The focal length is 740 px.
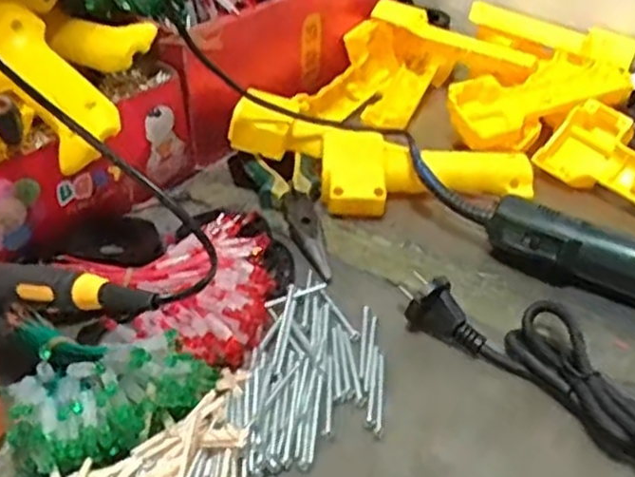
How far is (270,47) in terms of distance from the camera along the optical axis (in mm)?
627

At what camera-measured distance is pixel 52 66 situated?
1.615ft

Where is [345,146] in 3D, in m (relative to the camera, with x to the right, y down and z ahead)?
(0.021, -0.069, 0.557)

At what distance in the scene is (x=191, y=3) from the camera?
0.594m

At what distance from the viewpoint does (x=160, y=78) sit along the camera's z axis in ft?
1.884

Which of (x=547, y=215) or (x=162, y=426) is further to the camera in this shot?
(x=547, y=215)

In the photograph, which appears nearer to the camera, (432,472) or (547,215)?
(432,472)

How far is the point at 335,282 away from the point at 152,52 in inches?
9.19

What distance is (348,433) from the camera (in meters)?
0.390

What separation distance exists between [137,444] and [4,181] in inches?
7.42

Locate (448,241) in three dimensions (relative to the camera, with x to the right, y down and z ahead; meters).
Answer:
(0.094, 0.002, 0.529)

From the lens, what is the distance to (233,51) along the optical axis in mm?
592

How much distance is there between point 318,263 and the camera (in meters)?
0.498

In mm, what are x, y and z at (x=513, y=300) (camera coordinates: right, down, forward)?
(126, 40, 470)

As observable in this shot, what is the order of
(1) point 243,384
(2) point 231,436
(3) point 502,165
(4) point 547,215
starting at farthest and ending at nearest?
1. (3) point 502,165
2. (4) point 547,215
3. (1) point 243,384
4. (2) point 231,436

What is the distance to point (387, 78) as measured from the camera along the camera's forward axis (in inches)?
28.49

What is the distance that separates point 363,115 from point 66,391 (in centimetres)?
38.1

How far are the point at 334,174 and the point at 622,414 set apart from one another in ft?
0.871

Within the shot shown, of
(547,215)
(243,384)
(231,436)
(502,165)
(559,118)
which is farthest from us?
(559,118)

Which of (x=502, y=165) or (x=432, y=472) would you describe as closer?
(x=432, y=472)

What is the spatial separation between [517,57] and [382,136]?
7.90 inches

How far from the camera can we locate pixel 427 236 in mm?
533

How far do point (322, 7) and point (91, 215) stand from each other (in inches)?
11.41
